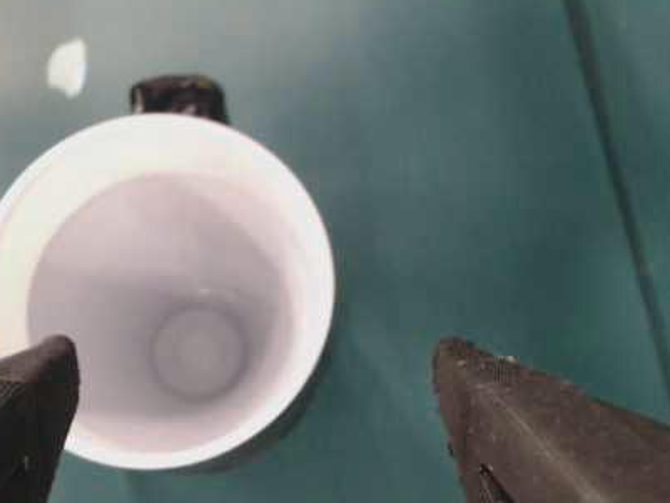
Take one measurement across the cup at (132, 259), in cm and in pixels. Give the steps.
True size: about 8.1 cm
Edge pixels: (41, 155), (274, 422)
Apparent size = sqrt((274 - 41)^2 + (422 - 155)^2) = 354 px
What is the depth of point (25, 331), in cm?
24.8
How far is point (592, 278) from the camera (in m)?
0.323
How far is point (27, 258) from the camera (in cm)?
24.9
